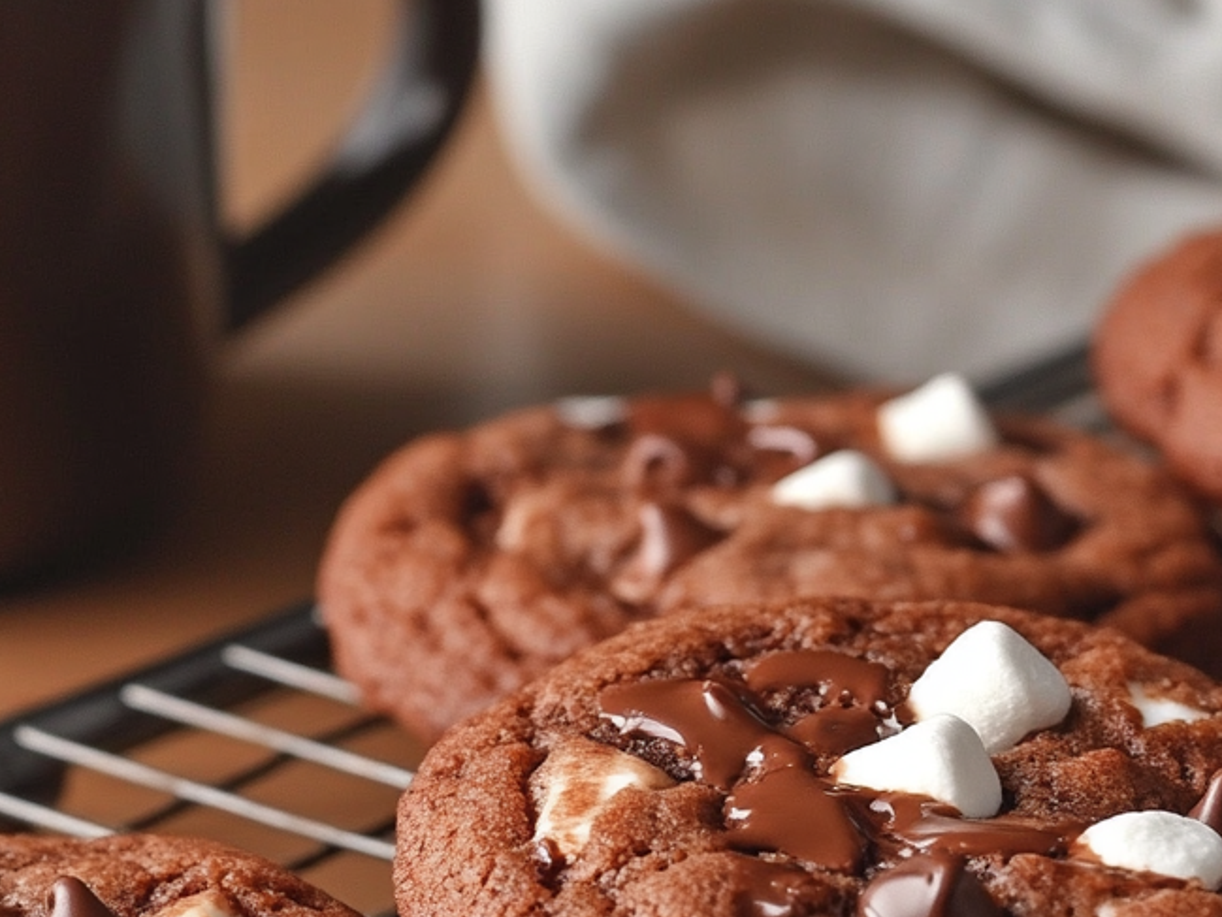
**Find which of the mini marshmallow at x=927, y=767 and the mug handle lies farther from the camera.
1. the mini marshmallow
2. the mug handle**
2.

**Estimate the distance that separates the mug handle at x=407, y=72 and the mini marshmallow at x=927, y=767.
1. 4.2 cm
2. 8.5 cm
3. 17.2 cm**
3.

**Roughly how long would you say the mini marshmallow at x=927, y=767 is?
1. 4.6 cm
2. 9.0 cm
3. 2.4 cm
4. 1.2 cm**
4.

